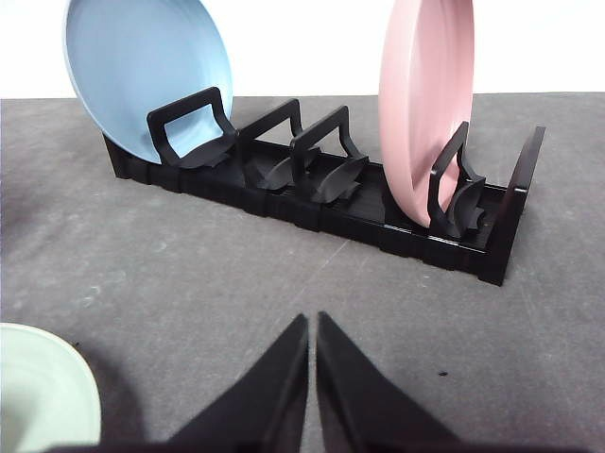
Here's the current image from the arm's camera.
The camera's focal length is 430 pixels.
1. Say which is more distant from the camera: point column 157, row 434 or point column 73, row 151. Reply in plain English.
Point column 73, row 151, it's more distant.
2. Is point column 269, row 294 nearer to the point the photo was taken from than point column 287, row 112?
Yep.
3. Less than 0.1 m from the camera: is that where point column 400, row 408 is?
Yep.
